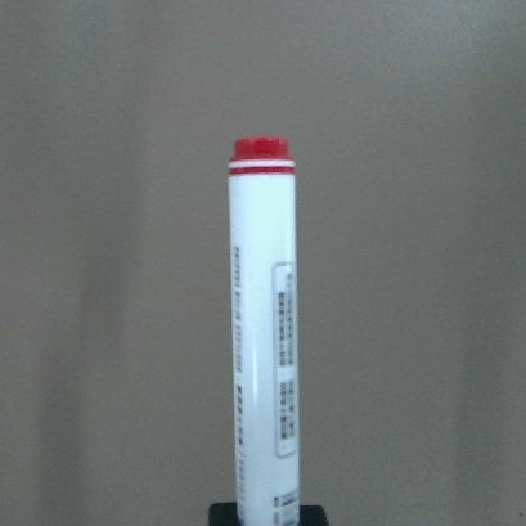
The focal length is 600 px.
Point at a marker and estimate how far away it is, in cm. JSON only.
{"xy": [263, 166], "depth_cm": 12.1}
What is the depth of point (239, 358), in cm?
12.7
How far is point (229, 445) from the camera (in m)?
0.254
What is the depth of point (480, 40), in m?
0.267
